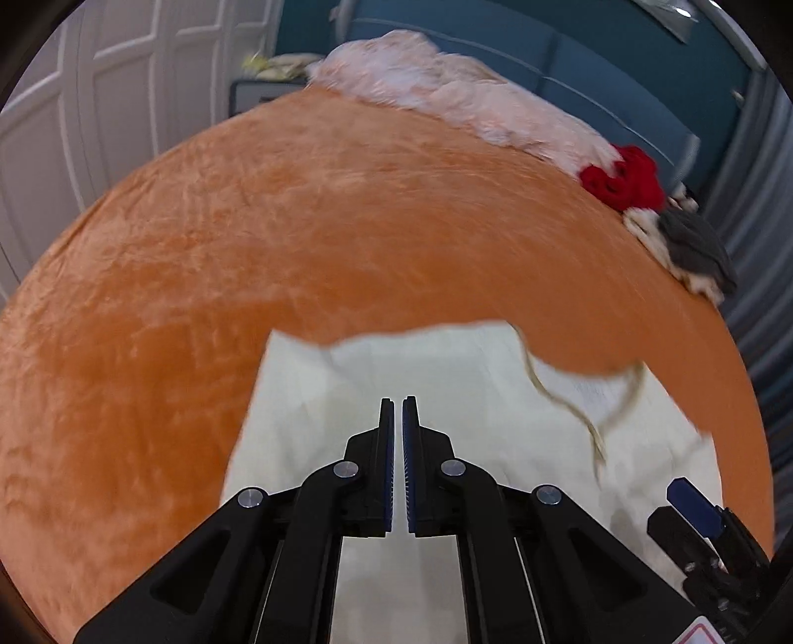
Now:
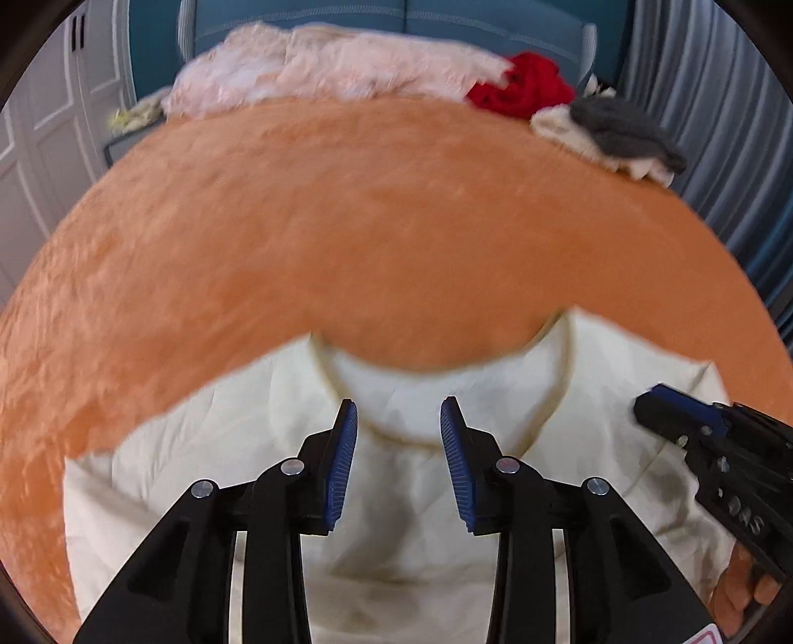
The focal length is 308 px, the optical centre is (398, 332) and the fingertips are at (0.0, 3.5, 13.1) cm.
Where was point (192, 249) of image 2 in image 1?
[389, 221]
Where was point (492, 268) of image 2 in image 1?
[593, 321]
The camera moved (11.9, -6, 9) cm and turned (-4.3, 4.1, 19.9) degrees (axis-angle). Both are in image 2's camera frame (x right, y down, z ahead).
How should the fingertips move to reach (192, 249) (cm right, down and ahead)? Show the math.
In image 1: (389, 221)
Lens distortion: too large to triangulate
Depth by eye ≈ 24.3 cm
Right of the camera ≈ -20.1 cm
Down from the camera ≈ -8.1 cm
From the fingertips = (right, down, depth) - fingertips = (-20.1, -8.1, 24.3) - (0.0, 3.5, 13.1) = (-20.1, -11.6, 11.2) cm
If I closed now, would that point be between the fingertips? no
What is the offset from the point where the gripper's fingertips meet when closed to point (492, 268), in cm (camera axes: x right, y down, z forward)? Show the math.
In image 1: (593, 321)
Lens distortion: too large to triangulate
Depth by eye ≈ 25.7 cm
Right of the camera ≈ 8.2 cm
Down from the camera ≈ -5.6 cm
From the fingertips = (right, down, depth) - fingertips = (8.2, -5.6, 25.7) - (0.0, 3.5, 13.1) = (8.2, -9.1, 12.6) cm
If I closed now, would that point be between the fingertips? no
